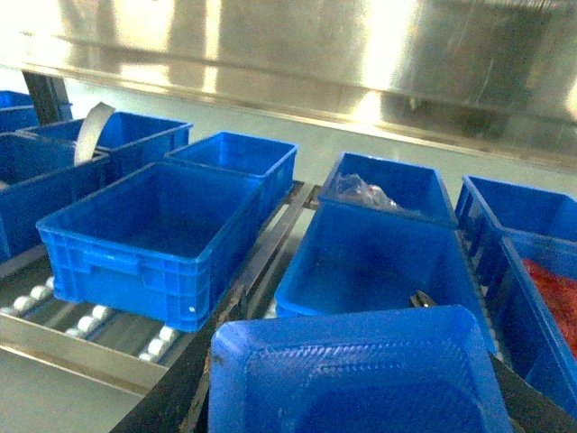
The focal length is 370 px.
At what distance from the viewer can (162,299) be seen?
2.150ft

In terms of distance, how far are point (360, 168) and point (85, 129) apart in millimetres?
867

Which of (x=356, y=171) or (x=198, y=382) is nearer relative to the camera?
(x=198, y=382)

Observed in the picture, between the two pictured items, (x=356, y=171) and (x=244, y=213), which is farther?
(x=356, y=171)

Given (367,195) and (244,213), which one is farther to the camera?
(367,195)

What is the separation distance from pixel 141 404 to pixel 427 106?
265 mm

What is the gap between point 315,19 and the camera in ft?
0.841

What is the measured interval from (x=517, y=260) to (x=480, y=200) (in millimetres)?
288

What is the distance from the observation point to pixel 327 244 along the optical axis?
943mm

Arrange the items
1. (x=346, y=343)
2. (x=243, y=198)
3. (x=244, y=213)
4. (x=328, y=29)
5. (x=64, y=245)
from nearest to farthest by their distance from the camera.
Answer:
(x=346, y=343), (x=328, y=29), (x=64, y=245), (x=244, y=213), (x=243, y=198)

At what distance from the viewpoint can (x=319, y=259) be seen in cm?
94.9

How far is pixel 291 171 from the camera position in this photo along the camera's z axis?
1.315m

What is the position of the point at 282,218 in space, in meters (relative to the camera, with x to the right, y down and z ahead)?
(-0.041, -0.021, 1.107)

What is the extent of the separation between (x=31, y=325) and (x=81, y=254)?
14.4cm

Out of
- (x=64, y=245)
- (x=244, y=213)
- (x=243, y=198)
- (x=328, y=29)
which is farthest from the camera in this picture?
(x=243, y=198)

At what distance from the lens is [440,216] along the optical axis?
39.29 inches

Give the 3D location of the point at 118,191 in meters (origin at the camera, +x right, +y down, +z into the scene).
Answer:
(-0.416, -0.080, 0.851)

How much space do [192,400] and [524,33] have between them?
27.9 centimetres

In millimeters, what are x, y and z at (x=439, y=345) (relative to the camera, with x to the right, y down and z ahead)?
(25, 21, 62)

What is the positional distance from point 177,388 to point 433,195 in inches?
46.45

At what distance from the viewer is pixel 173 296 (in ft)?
2.121

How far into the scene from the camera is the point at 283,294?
1.821 feet

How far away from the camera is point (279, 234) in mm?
1013
